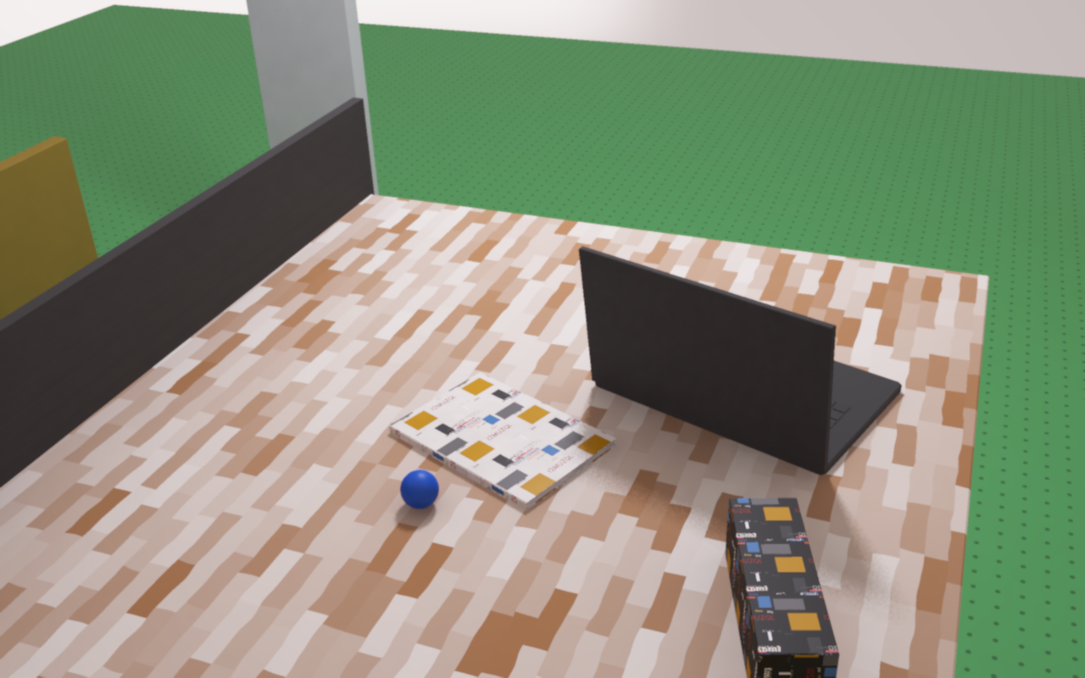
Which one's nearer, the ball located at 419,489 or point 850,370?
The ball located at 419,489.
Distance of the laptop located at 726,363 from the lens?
Roughly 125 centimeters.
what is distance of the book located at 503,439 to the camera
Roughly 131 centimeters.
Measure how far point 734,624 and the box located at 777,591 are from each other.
Roughly 9 centimeters.
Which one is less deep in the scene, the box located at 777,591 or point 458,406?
The box located at 777,591.
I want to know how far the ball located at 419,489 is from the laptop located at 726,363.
Roughly 37 centimeters.
